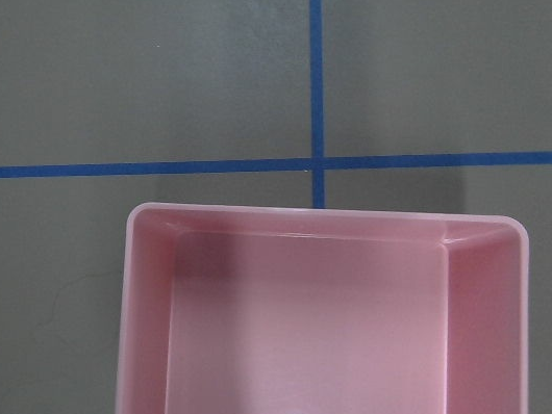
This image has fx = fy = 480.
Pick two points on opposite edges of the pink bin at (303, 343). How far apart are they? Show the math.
True size ≈ 24.7 cm
Edges: (120, 341), (526, 344)
Apparent size = √((526 − 120)² + (344 − 341)²) = 406 px
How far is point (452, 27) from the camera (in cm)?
40.2
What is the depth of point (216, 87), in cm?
42.1
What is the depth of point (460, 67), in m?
0.399
